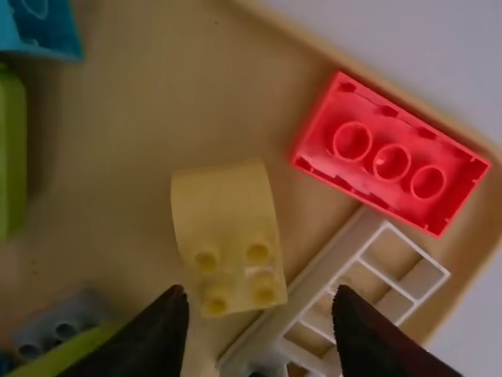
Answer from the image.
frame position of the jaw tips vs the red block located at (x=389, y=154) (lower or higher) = lower
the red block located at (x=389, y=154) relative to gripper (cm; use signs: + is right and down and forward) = (4.5, -3.8, 3.0)
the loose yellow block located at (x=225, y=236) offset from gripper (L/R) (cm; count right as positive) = -1.1
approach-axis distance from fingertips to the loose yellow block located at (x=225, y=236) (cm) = 1.2
